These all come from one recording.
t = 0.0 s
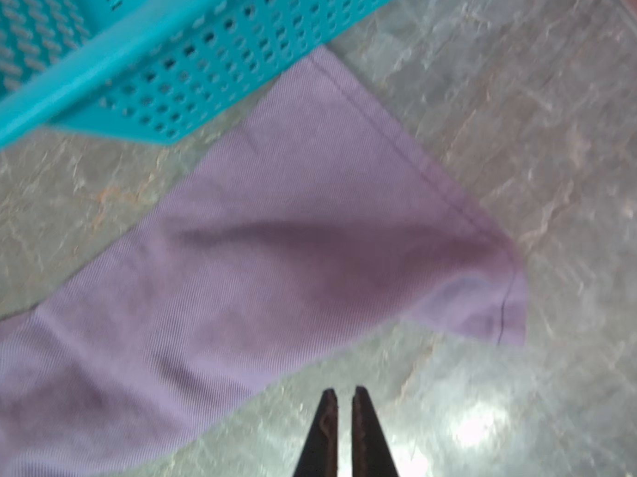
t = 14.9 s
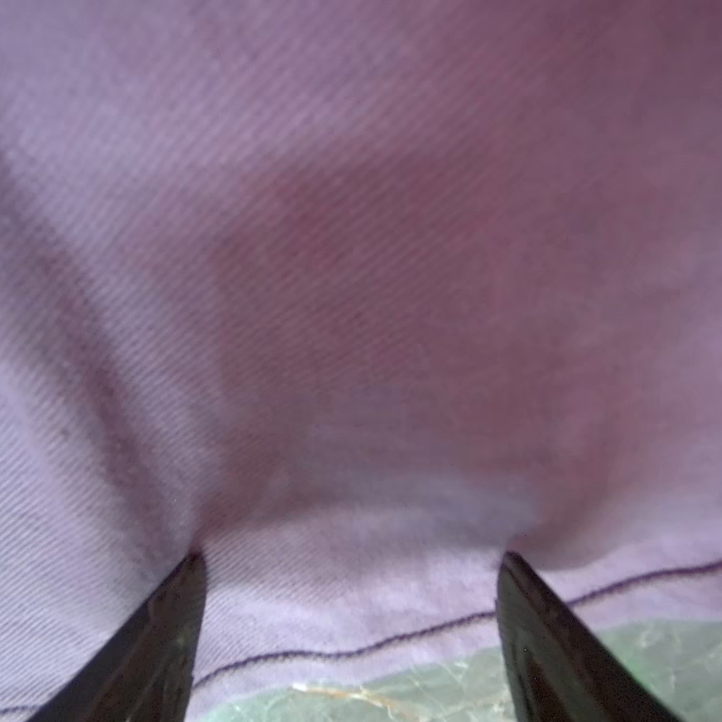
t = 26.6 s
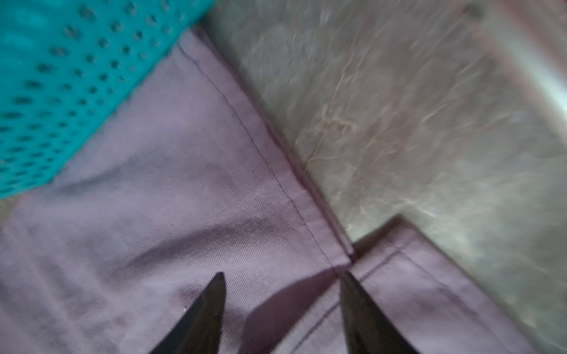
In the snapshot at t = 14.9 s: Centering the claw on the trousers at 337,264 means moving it 0.0 in to the left and 2.7 in up.
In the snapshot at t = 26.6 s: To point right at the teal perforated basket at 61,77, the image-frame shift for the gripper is up.
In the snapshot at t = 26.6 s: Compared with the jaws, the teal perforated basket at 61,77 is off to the left.
